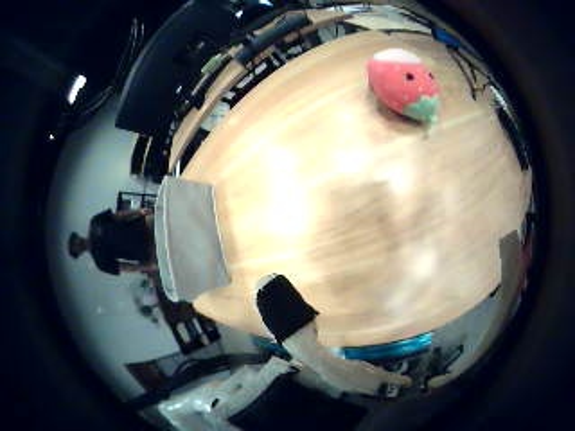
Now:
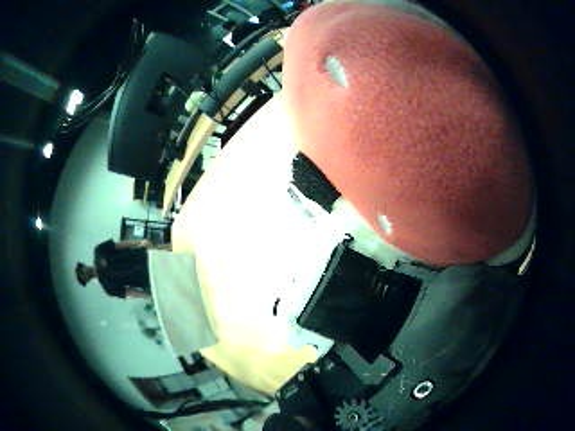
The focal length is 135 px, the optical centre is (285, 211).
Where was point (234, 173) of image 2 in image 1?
[268, 100]
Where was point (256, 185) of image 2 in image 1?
[294, 102]
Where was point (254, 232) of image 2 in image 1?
[293, 131]
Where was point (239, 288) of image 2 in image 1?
[273, 187]
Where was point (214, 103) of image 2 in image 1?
[250, 52]
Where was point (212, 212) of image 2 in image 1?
[240, 136]
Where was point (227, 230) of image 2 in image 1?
[260, 142]
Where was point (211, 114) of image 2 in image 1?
[244, 61]
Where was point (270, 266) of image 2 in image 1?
[312, 151]
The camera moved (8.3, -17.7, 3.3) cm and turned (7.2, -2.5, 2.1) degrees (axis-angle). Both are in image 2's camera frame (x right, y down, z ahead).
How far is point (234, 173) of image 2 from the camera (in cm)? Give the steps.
Match in image 1: (268, 100)
Lens distortion: too large to triangulate
Estimated depth ≈ 32.3 cm
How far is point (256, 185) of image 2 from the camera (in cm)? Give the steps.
Match in image 1: (294, 102)
Lens distortion: too large to triangulate
Estimated depth ≈ 26.5 cm
